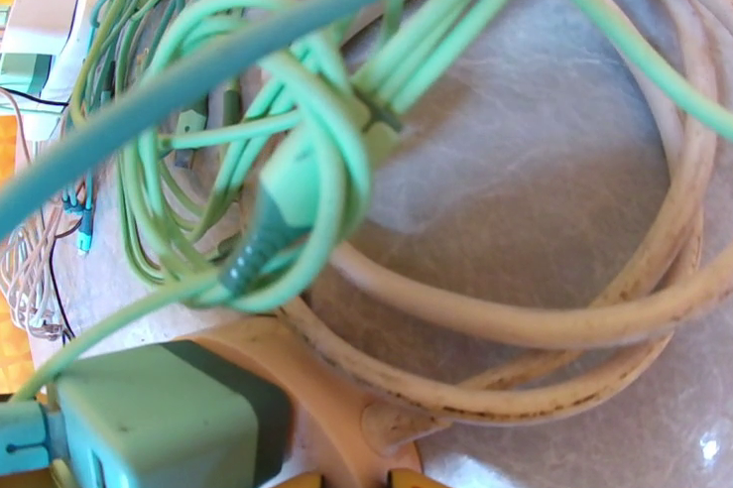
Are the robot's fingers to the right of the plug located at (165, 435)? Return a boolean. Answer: true
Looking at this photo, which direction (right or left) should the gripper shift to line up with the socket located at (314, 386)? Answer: left
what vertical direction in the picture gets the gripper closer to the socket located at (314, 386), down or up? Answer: up
